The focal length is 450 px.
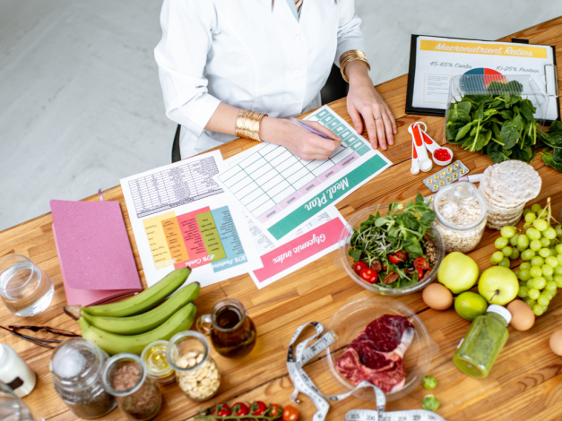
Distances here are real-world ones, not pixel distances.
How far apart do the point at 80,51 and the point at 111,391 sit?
2901 millimetres

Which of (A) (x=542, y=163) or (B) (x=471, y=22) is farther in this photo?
(B) (x=471, y=22)

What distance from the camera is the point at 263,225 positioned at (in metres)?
1.19

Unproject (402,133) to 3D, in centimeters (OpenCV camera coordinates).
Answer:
(37, -23, 132)

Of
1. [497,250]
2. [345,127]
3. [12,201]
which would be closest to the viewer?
[497,250]

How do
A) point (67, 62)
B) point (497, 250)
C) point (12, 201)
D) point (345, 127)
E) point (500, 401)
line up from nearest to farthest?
point (500, 401) → point (497, 250) → point (345, 127) → point (12, 201) → point (67, 62)

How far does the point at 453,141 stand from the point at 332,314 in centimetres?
61

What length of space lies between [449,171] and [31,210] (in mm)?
2265

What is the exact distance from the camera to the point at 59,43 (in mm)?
3164

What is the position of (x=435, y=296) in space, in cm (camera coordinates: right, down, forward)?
(35, 19, 100)

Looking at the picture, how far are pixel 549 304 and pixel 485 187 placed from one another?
305 millimetres

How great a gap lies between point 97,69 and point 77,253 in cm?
230

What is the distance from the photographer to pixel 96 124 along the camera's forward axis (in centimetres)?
280

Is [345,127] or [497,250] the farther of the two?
[345,127]

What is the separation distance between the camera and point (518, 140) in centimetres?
117

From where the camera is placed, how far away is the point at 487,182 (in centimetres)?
106

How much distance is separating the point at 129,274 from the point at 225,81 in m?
0.69

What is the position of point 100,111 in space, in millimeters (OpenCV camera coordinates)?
(-1127, -621, 2852)

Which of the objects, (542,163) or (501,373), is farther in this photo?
(542,163)

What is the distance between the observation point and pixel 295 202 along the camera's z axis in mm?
1215

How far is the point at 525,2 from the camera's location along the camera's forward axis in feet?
9.65

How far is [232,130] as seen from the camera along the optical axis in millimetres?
1377

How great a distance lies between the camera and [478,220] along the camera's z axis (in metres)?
0.98
